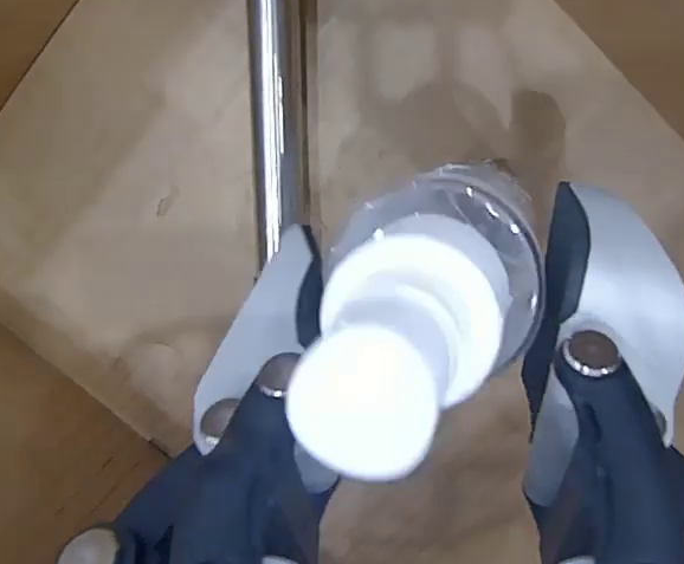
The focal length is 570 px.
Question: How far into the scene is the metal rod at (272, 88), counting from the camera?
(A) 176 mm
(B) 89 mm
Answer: A

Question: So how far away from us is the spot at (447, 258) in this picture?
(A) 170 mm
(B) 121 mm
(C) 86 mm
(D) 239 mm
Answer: C

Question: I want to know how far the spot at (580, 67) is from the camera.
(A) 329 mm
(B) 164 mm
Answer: B

